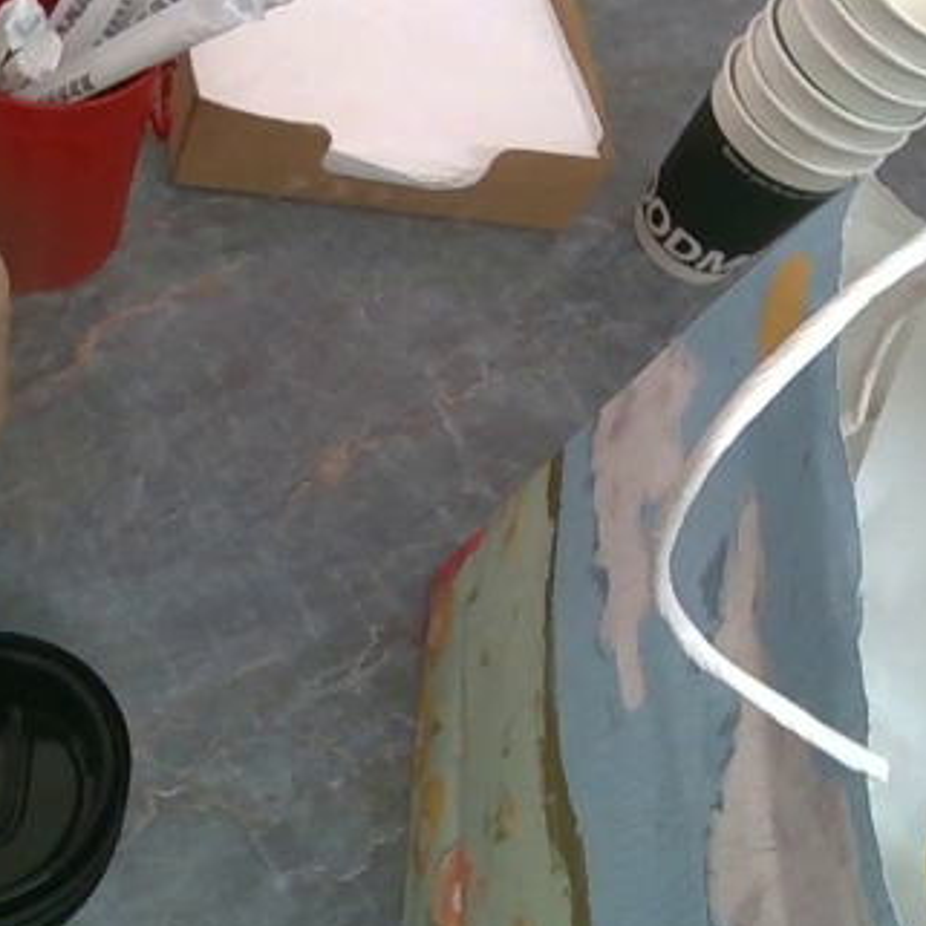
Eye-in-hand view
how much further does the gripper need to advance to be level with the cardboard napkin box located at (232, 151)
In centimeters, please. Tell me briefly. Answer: About 43.3 cm along the axis.
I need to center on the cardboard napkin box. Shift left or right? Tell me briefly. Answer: The cardboard napkin box? left.
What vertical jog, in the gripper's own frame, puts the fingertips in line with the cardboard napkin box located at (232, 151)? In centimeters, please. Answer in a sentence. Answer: It's 5.2 cm down.
